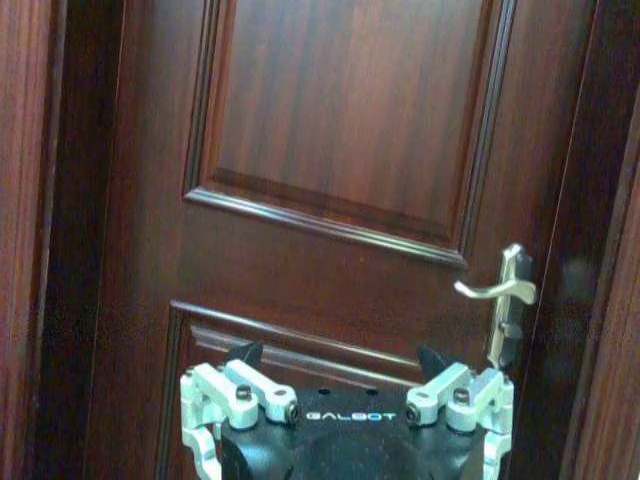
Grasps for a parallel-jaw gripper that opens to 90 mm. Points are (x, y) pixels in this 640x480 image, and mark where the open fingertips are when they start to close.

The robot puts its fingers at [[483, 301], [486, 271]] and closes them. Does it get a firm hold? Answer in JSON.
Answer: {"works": true}

